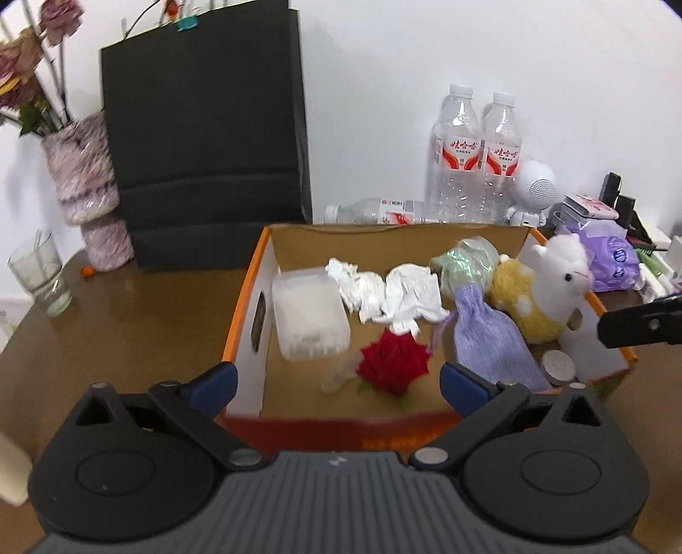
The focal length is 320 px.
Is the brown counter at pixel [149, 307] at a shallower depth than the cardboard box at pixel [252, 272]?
no

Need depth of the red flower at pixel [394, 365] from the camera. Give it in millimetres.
Looks like 244 millimetres.

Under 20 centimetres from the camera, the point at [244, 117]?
no

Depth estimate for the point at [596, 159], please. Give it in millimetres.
That's 404 millimetres.

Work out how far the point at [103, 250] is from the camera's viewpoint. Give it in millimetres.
About 379 millimetres from the camera.

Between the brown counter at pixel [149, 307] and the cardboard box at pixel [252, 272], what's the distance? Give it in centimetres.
They're about 17.5 centimetres apart.

